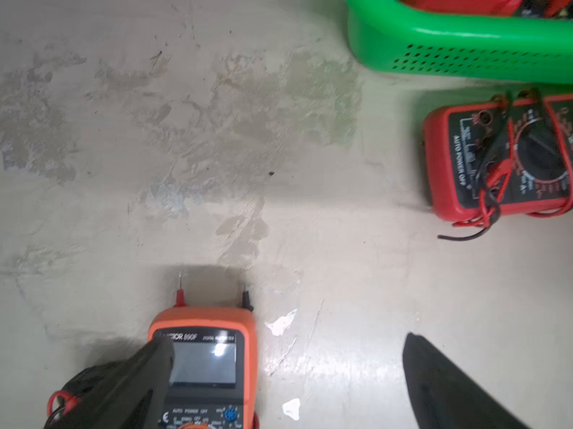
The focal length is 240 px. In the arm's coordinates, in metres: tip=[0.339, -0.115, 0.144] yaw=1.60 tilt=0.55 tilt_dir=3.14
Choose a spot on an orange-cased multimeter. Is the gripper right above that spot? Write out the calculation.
Orange-cased multimeter: pixel (210, 396)
Where the gripper would land: (287, 282)
Offset right in the image ≈ -0.056 m
Offset up in the image ≈ -0.069 m
Image right, in the arm's axes = (cos(yaw), sin(yaw)) = (cos(1.60), sin(1.60)) = (-0.029, 1.000)
Image up, in the arm's axes = (-sin(yaw), cos(yaw)) = (-1.000, -0.029)
Move = offset right × image right + offset up × image up = -0.056 × (-0.029, 1.000) + (-0.069) × (-1.000, -0.029) = (0.071, -0.054) m
New position = tip + move = (0.339, -0.115) + (0.071, -0.054) = (0.410, -0.169) m
Distance to move = √(0.071² + (-0.054)²) = 0.089 m
Lined up (within 0.02 m)? 0.089 ≥ 0.02, so no
